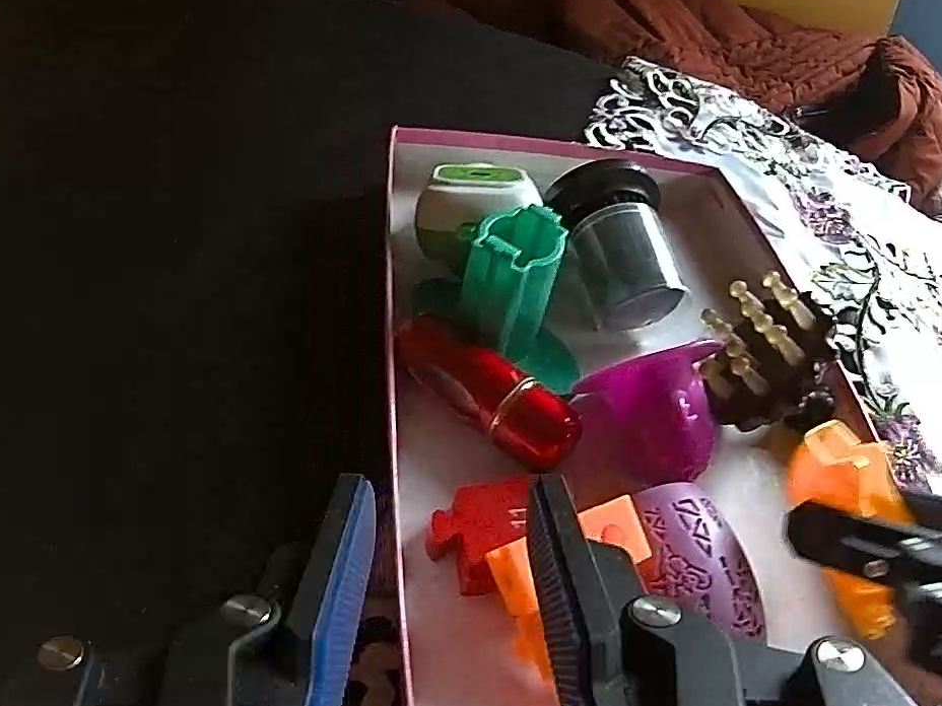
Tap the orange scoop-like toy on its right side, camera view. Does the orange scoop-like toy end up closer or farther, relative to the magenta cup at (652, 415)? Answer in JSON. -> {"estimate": "closer"}
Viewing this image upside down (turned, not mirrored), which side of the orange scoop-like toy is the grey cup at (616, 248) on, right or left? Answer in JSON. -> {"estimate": "right"}
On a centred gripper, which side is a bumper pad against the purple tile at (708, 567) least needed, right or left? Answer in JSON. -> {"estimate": "left"}
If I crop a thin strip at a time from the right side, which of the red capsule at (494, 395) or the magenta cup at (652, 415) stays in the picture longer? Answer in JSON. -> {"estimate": "the red capsule"}
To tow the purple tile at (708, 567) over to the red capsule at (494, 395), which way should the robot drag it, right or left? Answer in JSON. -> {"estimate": "left"}
